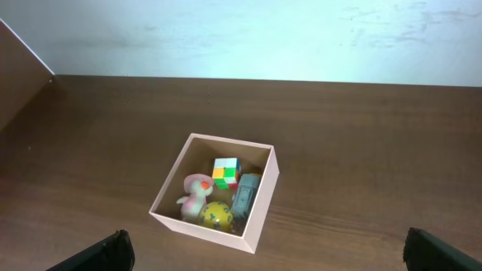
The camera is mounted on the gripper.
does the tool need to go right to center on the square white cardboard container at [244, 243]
no
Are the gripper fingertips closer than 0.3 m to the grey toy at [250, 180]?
no
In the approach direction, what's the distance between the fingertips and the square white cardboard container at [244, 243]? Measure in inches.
10.7 in
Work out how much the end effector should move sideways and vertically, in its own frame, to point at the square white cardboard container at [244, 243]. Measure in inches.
1.2 in left, 10.3 in down
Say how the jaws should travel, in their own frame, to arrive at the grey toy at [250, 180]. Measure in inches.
1.0 in left, 8.0 in down, 14.8 in forward
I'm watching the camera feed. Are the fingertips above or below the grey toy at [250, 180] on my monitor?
below
